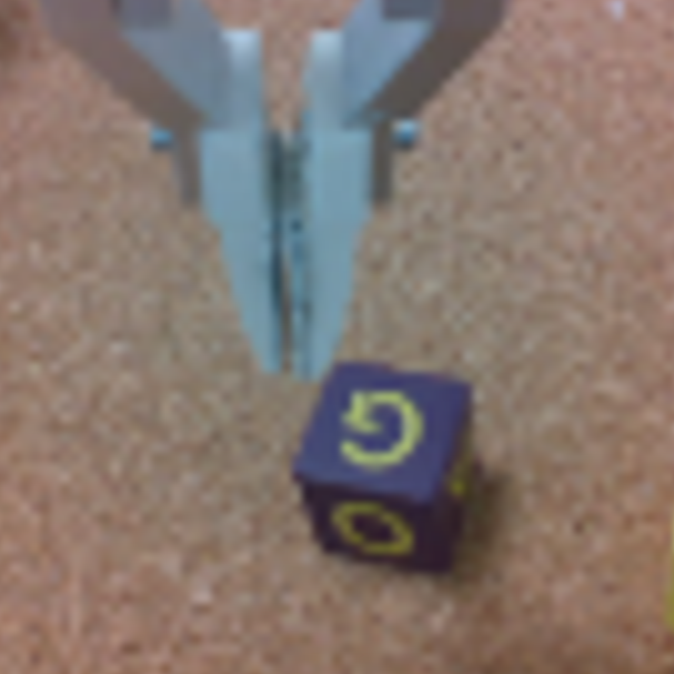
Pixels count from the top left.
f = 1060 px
What is the Euclidean distance between the point at 276,568 and the dark cube at 377,447?
[A] 3.1 cm [B] 4.5 cm [C] 6.5 cm

[B] 4.5 cm

I'm checking: the point at 5,648 further than 10 cm from the camera?
[A] Yes [B] No

[A] Yes

How far is the dark cube at 377,447 from me, looking through this camera?
[A] 13.0 cm [B] 23.7 cm

[B] 23.7 cm

how far away is the point at 407,467 from the camera in this shot
[A] 23.3 cm [B] 12.9 cm

[A] 23.3 cm

So how far away from us is the point at 558,538 in this picture?
[A] 55.2 cm [B] 25.6 cm

[B] 25.6 cm

